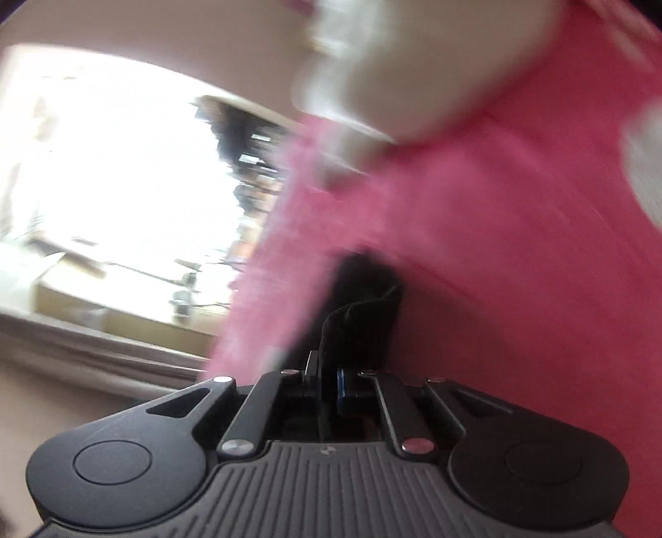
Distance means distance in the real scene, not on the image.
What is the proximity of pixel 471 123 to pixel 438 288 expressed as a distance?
0.136m

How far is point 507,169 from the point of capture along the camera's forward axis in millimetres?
168

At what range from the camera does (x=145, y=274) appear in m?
2.401

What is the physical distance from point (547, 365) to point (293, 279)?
0.356 meters

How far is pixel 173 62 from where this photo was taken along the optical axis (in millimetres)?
1103

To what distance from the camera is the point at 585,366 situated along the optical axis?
10.1 cm

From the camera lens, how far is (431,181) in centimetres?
23.2

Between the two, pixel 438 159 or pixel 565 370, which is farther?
pixel 438 159

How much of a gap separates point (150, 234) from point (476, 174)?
3425 millimetres

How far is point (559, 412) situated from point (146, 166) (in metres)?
3.447

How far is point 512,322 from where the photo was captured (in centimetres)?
14.4

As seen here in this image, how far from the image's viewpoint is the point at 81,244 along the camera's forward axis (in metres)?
2.054

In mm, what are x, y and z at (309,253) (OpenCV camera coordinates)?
(-26, -42, 411)

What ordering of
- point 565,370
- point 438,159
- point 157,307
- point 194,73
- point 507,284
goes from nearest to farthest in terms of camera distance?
point 565,370, point 507,284, point 438,159, point 194,73, point 157,307

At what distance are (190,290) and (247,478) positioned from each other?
2.241m

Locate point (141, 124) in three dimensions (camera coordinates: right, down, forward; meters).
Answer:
(-1.891, -1.621, 2.392)

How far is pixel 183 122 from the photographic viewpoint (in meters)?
2.484

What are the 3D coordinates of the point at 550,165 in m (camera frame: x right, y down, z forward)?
(0.130, -0.071, 0.138)

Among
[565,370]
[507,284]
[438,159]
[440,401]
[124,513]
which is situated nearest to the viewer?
[124,513]

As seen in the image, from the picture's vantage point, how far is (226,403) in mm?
76

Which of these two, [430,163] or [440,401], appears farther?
[430,163]

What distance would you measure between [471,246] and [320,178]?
10.83 inches

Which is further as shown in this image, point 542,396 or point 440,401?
point 542,396
